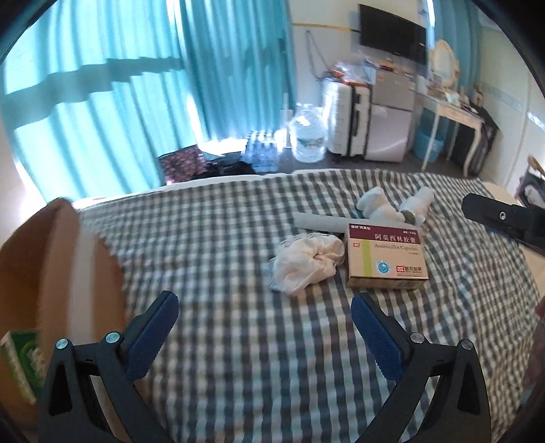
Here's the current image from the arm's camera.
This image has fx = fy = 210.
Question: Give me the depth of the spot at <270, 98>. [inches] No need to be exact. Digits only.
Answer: 60

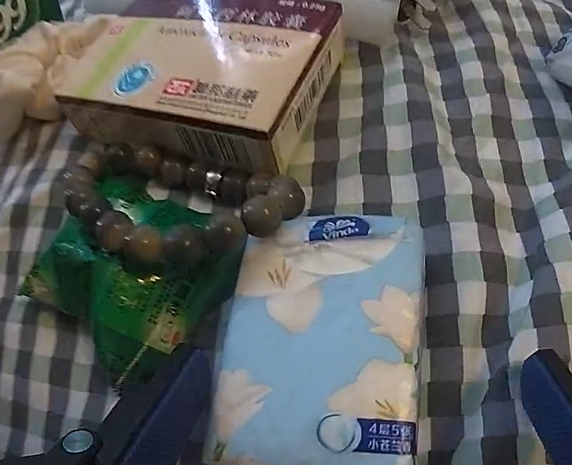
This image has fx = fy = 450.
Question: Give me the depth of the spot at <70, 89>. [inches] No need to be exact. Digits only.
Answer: 6

